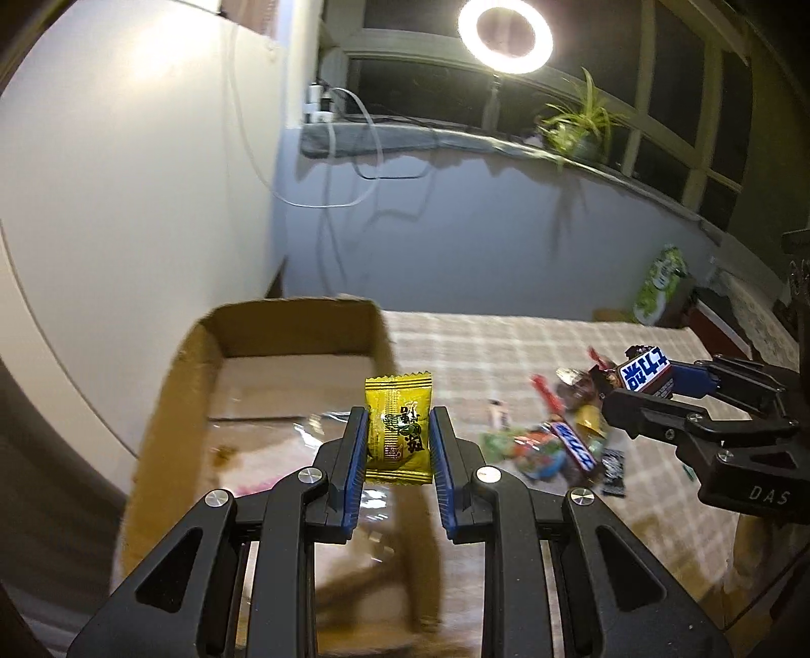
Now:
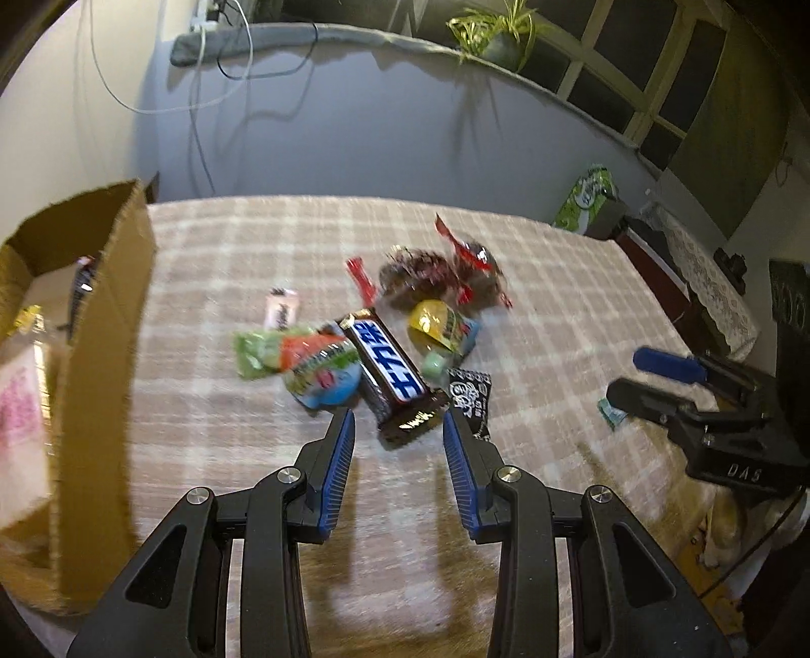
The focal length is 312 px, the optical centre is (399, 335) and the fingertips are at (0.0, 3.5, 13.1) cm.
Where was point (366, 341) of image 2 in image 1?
[563, 436]
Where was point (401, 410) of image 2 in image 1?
[585, 476]
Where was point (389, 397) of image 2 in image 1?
[580, 469]
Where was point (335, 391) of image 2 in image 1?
[549, 468]
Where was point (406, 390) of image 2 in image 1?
[587, 464]
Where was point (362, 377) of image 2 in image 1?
[564, 458]
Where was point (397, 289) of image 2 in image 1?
[570, 399]
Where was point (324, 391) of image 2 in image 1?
[544, 468]
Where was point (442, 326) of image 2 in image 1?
[597, 422]
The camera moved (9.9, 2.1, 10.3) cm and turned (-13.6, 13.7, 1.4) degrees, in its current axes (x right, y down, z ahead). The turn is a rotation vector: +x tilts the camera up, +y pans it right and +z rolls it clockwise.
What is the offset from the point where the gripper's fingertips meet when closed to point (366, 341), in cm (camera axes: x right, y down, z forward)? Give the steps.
Same point in image 1: (563, 436)
Lens distortion: too large to triangulate
Depth ≈ 16.5 cm
Right of the camera = (x − centre x) × depth ÷ focal length = (366 − 399) × 16.5 ÷ 312 = -1.7 cm
Down from the camera = (y − centre y) × depth ÷ focal length = (341 − 335) × 16.5 ÷ 312 = 0.3 cm
Offset = (right, down, depth) − fingertips = (-1.7, 0.3, 16.5) − (0.0, 3.5, 13.1) = (-1.7, -3.2, 3.4) cm
Between the fingers? no
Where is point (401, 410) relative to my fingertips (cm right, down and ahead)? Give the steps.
Same point in image 1: (585, 476)
Lens distortion: too large to triangulate
Depth ≈ 15.1 cm
Right of the camera = (x − centre x) × depth ÷ focal length = (401 − 399) × 15.1 ÷ 312 = 0.1 cm
Down from the camera = (y − centre y) × depth ÷ focal length = (410 − 335) × 15.1 ÷ 312 = 3.6 cm
Offset = (right, down, depth) − fingertips = (0.1, 3.6, 15.1) − (0.0, 3.5, 13.1) = (0.1, 0.1, 2.0) cm
Between the fingers? no
